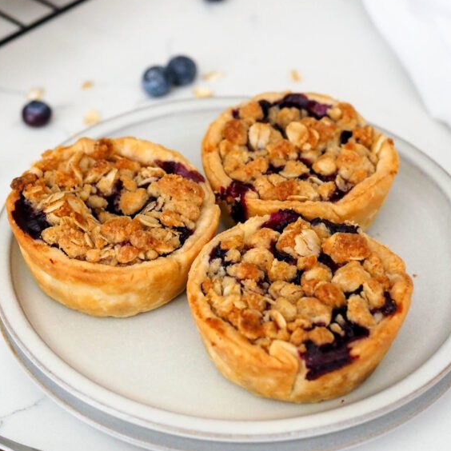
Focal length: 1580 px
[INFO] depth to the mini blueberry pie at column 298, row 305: 585 millimeters
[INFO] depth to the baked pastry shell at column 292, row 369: 565 millimeters
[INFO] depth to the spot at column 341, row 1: 842 millimeters
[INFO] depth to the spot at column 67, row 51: 796 millimeters
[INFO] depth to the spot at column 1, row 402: 606 millimeters
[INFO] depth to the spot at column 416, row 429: 594 millimeters
